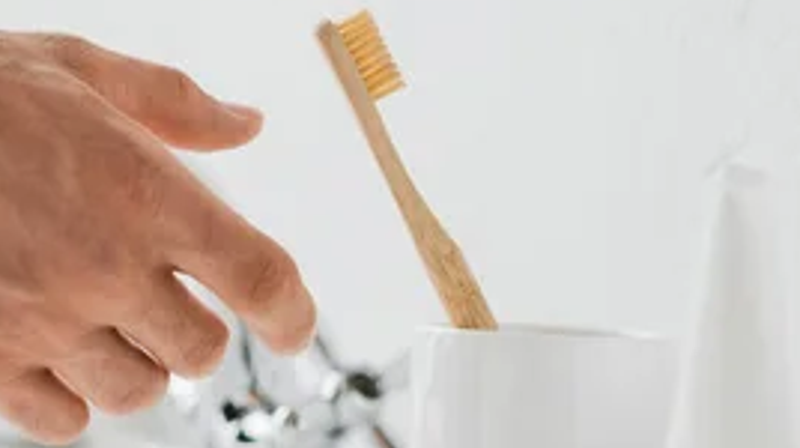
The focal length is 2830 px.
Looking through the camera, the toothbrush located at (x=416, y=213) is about 0.860 metres away.
